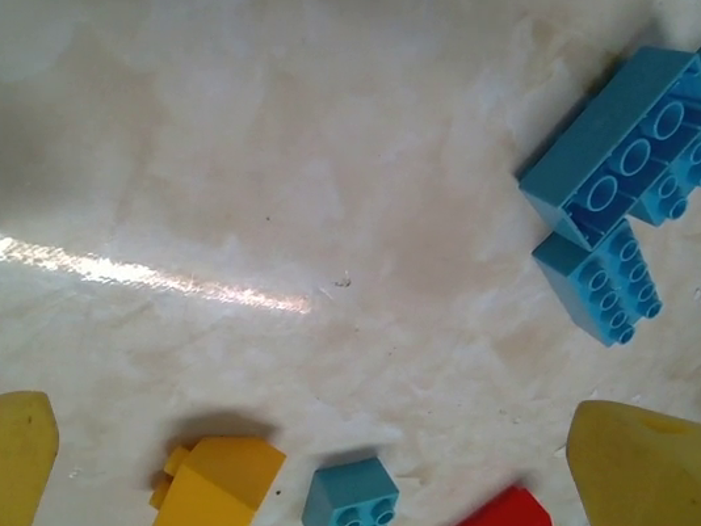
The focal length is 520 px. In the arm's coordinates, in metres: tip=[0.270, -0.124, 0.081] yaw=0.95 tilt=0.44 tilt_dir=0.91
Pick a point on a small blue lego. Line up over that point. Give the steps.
Small blue lego: pixel (646, 118)
Going straight down, the gripper lands at: (210, 252)
Offset right in the picture ≈ 0.143 m
Offset up in the picture ≈ 0.030 m
Picture right, in the arm's axes = (cos(yaw), sin(yaw)) = (cos(0.95), sin(0.95)) = (0.582, 0.813)
Picture up, in the arm's axes = (-sin(yaw), cos(yaw)) = (-0.813, 0.582)
Move = offset right * picture right + offset up * picture up = 0.143 * (0.582, 0.813) + 0.030 * (-0.813, 0.582) = (0.059, 0.134) m
New position = tip + move = (0.270, -0.124) + (0.059, 0.134) = (0.329, 0.010) m
Distance to move = sqrt(0.059^2 + 0.134^2) = 0.146 m
Lined up before moving (within 0.02 m)? 0.146 >= 0.02, so no
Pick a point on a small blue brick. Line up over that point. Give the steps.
Small blue brick: pixel (351, 501)
Going straight down, the gripper lands at: (210, 252)
Offset right in the picture ≈ 0.042 m
Offset up in the picture ≈ -0.116 m
Picture right, in the arm's axes = (cos(yaw), sin(yaw)) = (cos(0.95), sin(0.95)) = (0.582, 0.813)
Picture up, in the arm's axes = (-sin(yaw), cos(yaw)) = (-0.813, 0.582)
Move = offset right * picture right + offset up * picture up = 0.042 * (0.582, 0.813) + (-0.116) * (-0.813, 0.582) = (0.119, -0.033) m
New position = tip + move = (0.270, -0.124) + (0.119, -0.033) = (0.389, -0.157) m
Distance to move = sqrt(0.119^2 + (-0.033)^2) = 0.123 m
Lined up before moving (within 0.02 m)? 0.123 >= 0.02, so no
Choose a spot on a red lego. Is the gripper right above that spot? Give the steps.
Red lego: pixel (511, 518)
Going straight down, the gripper lands at: (210, 252)
Offset right in the picture ≈ 0.149 m
Offset up in the picture ≈ -0.198 m
Picture right, in the arm's axes = (cos(yaw), sin(yaw)) = (cos(0.95), sin(0.95)) = (0.582, 0.813)
Picture up, in the arm's axes = (-sin(yaw), cos(yaw)) = (-0.813, 0.582)
Move = offset right * picture right + offset up * picture up = 0.149 * (0.582, 0.813) + (-0.198) * (-0.813, 0.582) = (0.248, 0.006) m
New position = tip + move = (0.270, -0.124) + (0.248, 0.006) = (0.518, -0.118) m
Distance to move = sqrt(0.248^2 + 0.006^2) = 0.248 m
Lined up (within 0.02 m)? 0.248 >= 0.02, so no
